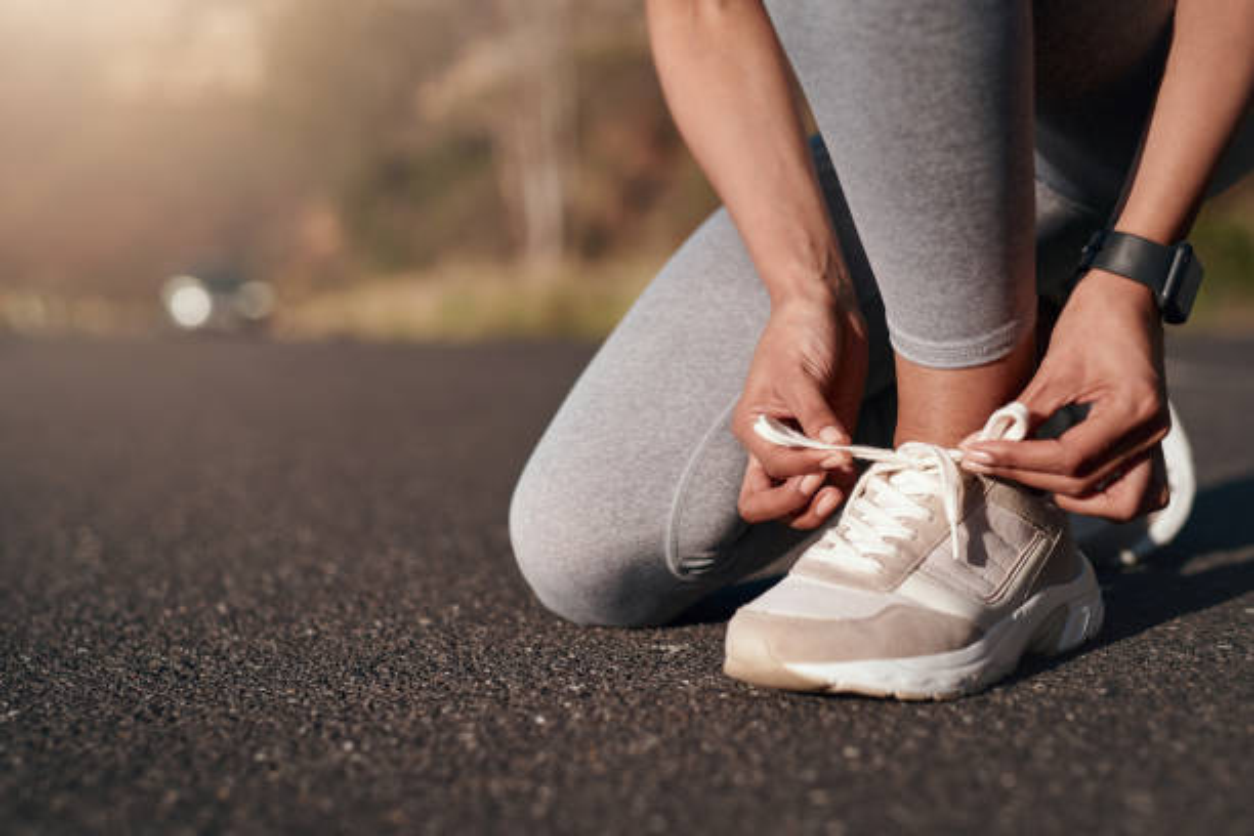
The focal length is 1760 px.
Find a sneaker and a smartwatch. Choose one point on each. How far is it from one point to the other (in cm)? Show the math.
Sneaker: pixel (921, 580), depth ≈ 98.0 cm
Smartwatch: pixel (1148, 269), depth ≈ 95.6 cm
Difference in the image plane ≈ 20.9 cm
Depth difference = 98.0 - 95.6 = 2.4 cm
Distance = √(difference in the image plane² + depth difference²) = √(20.9² + 2.4²) = 21.0 cm
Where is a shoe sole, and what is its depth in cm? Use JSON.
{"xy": [937, 671], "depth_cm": 95.5}
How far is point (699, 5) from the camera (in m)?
1.13
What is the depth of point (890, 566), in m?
0.98
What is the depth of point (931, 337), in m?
0.98
